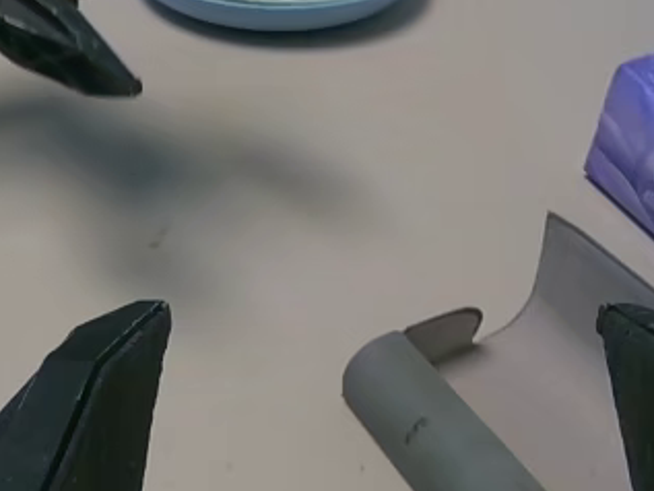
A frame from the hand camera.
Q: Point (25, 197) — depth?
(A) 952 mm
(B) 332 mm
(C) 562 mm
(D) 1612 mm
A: B
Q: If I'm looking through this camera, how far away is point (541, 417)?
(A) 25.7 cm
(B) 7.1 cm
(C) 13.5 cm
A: A
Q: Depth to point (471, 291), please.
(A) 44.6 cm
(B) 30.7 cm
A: B
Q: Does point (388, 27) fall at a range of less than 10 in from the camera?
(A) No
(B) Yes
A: A
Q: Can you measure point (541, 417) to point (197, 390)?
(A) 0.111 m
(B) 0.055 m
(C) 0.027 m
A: A
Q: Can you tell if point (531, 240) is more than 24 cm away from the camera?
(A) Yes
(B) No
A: A
